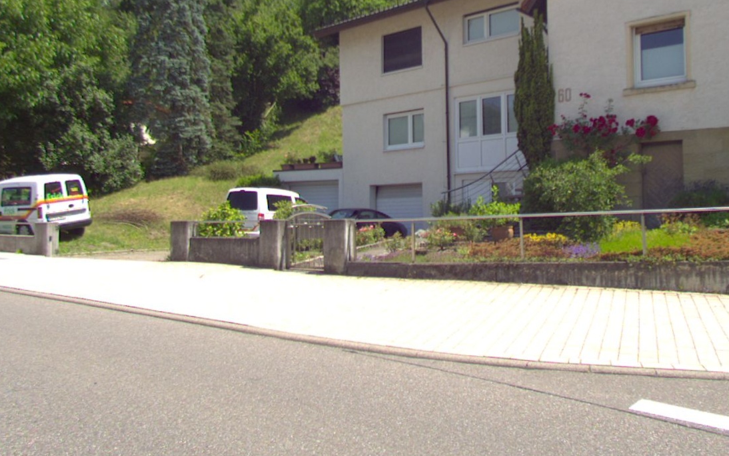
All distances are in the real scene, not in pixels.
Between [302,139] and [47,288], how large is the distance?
25.3 m

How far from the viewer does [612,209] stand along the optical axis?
10574 mm

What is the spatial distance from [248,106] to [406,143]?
52.1 ft

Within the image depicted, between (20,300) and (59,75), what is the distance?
22.2 meters

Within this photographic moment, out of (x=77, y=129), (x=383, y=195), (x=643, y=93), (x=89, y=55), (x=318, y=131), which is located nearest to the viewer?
(x=643, y=93)

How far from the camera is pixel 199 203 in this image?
24553mm

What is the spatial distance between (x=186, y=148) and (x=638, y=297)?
2429 cm

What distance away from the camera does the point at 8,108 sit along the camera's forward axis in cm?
2758

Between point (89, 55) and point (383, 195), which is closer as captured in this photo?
point (383, 195)

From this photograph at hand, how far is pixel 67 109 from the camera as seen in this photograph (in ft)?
91.7

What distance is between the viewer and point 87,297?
10120mm

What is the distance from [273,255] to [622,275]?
6078 millimetres

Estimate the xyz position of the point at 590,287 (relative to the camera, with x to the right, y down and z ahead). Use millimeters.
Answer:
(3196, 802, 9354)

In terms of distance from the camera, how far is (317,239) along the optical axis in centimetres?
1345

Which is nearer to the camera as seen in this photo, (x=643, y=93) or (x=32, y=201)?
(x=643, y=93)

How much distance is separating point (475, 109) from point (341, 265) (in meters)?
10.2

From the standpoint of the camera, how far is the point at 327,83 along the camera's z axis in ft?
125

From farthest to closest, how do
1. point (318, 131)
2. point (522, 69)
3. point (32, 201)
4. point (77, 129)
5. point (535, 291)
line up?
1. point (318, 131)
2. point (77, 129)
3. point (32, 201)
4. point (522, 69)
5. point (535, 291)

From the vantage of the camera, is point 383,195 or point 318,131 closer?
point 383,195

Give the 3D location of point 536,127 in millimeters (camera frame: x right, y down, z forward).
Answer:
(3901, -2209, 14778)

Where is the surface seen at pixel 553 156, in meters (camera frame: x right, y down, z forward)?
(4.27, -1.57, 14.77)

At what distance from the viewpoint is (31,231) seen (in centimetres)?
1799

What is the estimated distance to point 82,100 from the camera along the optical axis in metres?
28.2
